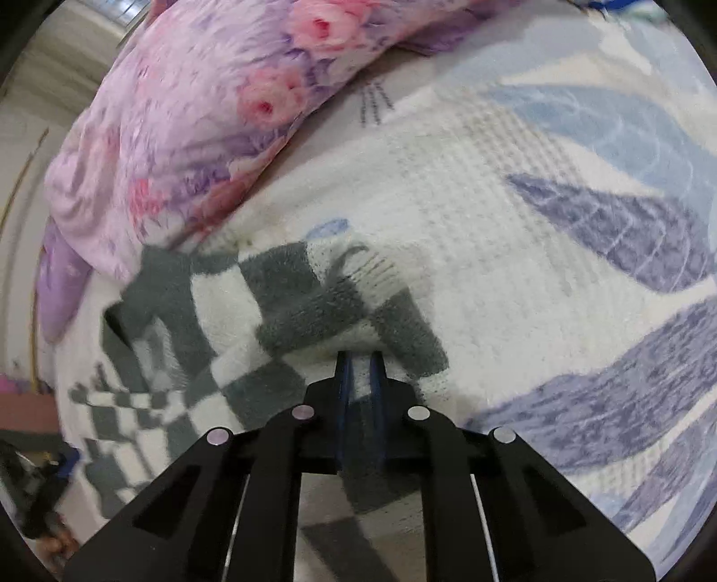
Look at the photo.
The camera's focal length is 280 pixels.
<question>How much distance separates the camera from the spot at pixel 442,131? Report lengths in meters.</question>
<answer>0.131 metres</answer>
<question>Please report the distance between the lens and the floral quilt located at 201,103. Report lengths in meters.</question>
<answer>0.108 metres</answer>
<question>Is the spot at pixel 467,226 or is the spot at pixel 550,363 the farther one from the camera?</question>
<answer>the spot at pixel 467,226</answer>
